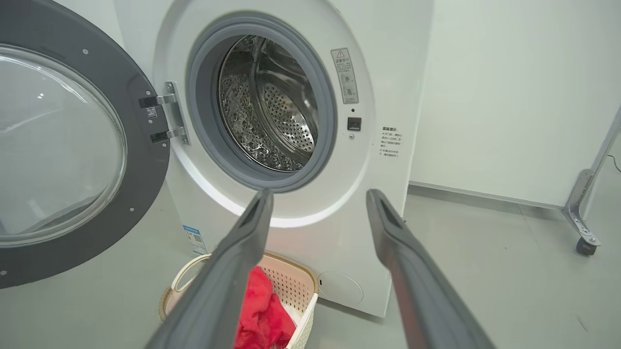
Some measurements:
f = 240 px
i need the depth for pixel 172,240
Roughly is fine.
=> 81 cm or so.
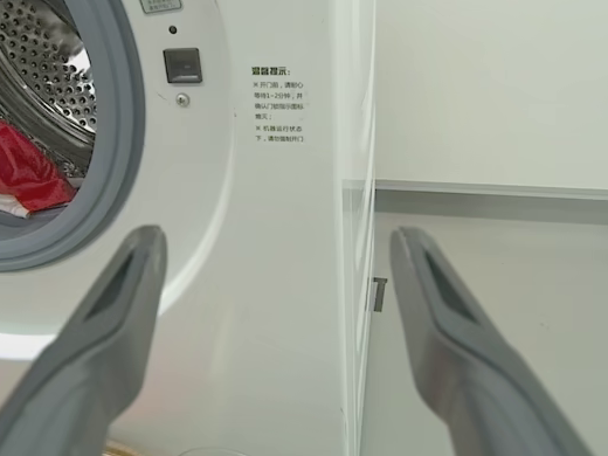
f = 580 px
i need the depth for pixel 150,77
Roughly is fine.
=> 33 cm or so.
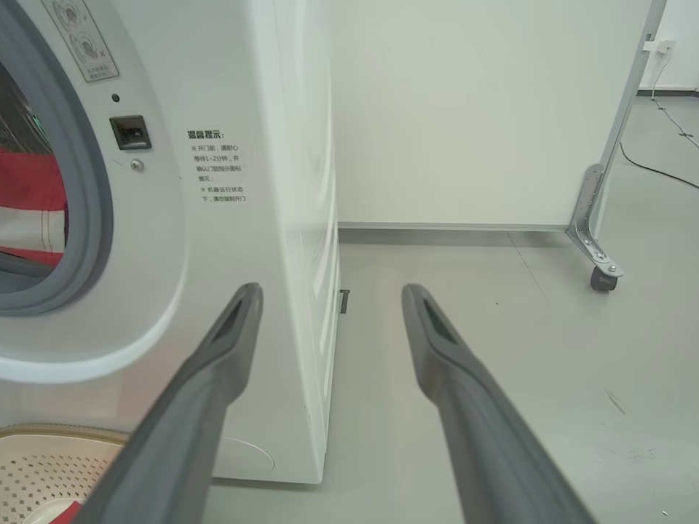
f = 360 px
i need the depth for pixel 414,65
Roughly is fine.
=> 69 cm or so.
